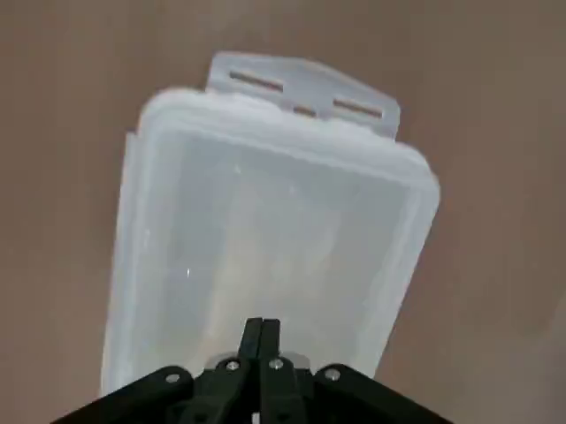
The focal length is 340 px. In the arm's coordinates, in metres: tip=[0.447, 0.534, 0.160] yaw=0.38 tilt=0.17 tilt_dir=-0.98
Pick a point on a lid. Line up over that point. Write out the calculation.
Lid: at (262, 209)
Spot straight below the gripper: (268, 231)
Error right in the image ~ -0.005 m
Error up in the image ~ 0.019 m
Image right, in the arm's axes = (cos(yaw), sin(yaw)) = (cos(0.38), sin(0.38)) = (0.929, 0.371)
Image up, in the arm's axes = (-sin(yaw), cos(yaw)) = (-0.371, 0.929)
Move = error right * image right + error up * image up = -0.005 * (0.929, 0.371) + 0.019 * (-0.371, 0.929) = (-0.012, 0.016) m
New position = tip + move = (0.447, 0.534) + (-0.012, 0.016) = (0.435, 0.550) m
Length of the move = sqrt((-0.012)**2 + 0.016**2) = 0.02000 m
Already lined up (within 0.02 m)? 0.02000 >= 0.02, so no
